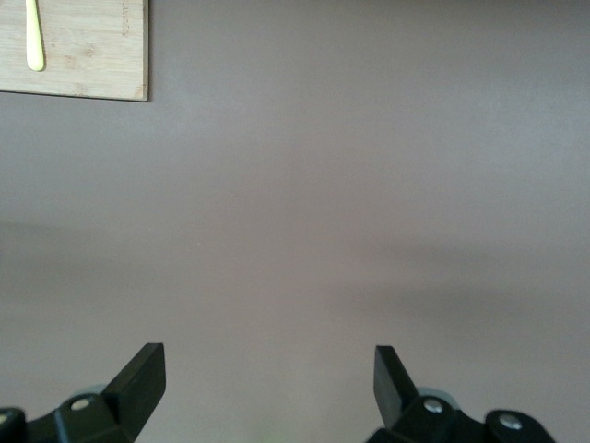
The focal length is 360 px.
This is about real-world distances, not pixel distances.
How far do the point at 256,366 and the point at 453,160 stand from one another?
1.555 feet

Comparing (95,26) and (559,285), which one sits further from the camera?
(559,285)

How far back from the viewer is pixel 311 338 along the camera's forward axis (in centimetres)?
61.0

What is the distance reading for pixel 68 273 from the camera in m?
0.605

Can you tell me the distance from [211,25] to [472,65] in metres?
0.390

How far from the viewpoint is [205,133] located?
0.554 meters

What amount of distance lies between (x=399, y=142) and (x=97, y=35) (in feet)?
1.569

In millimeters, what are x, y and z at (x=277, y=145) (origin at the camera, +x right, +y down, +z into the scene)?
(-31, -120, 553)

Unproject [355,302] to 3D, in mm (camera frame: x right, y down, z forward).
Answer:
(97, 132, 595)

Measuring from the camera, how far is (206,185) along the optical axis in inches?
22.41

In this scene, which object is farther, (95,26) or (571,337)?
(571,337)

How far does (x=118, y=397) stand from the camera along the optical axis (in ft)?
0.371

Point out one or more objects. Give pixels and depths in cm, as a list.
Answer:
- fork [34, 37]: 52.2 cm

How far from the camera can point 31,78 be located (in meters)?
0.537

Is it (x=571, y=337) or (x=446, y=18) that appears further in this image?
(x=571, y=337)

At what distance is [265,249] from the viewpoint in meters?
0.585

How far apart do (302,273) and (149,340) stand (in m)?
0.296

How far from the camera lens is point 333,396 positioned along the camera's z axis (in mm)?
629
